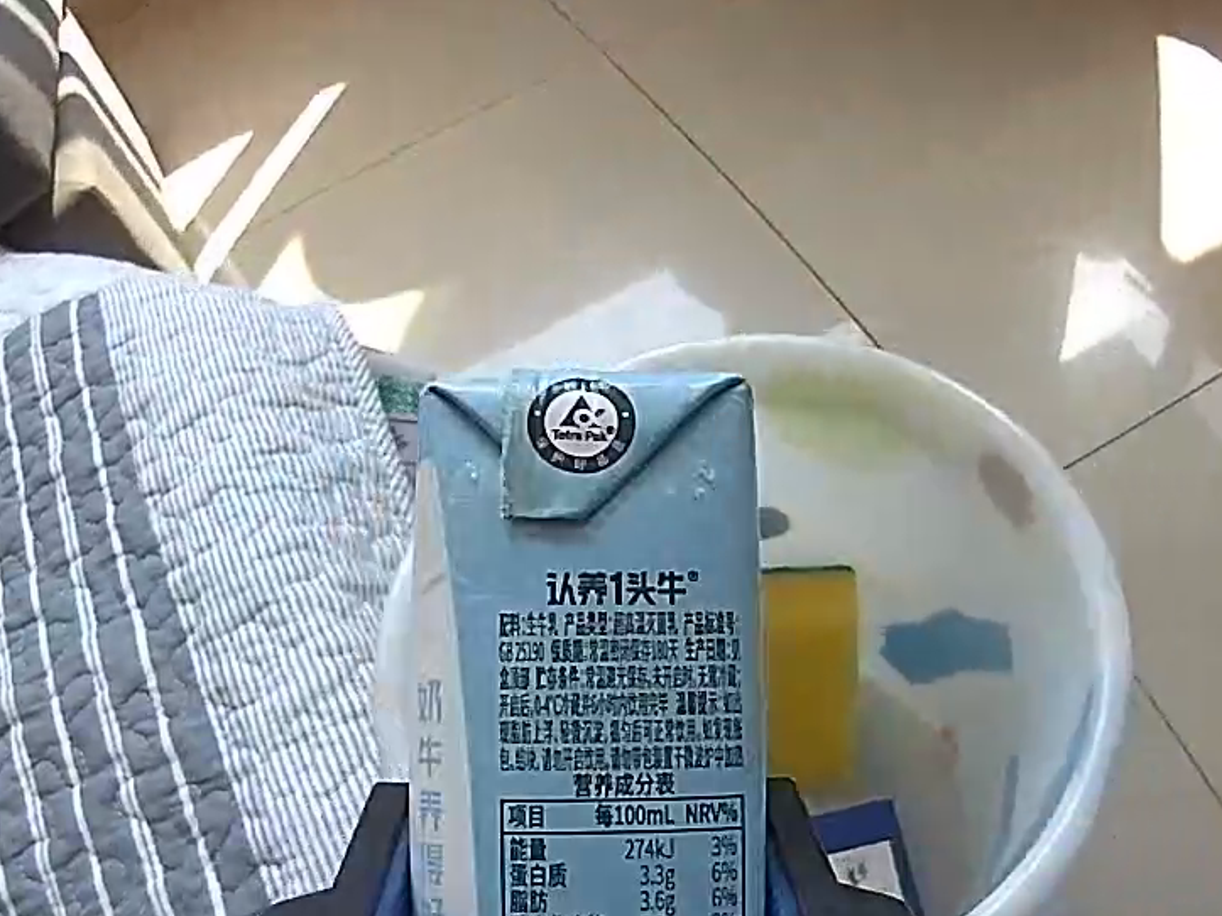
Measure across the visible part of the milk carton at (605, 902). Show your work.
True span ≈ 3.4 cm
Endpoints: (414, 902), (763, 902)
Span in pixels = 763 − 414 = 349 px
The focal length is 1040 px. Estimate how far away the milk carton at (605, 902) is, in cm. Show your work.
Depth = focal length × true span / span in pixels = 1040 × 3.4 / 349 = 10.1 cm
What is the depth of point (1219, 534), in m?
0.539
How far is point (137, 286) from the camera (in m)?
0.458
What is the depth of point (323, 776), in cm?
29.8
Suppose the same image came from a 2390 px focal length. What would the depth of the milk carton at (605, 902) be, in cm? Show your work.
Depth = focal length × true span / span in pixels = 2390 × 3.4 / 349 = 23.3 cm
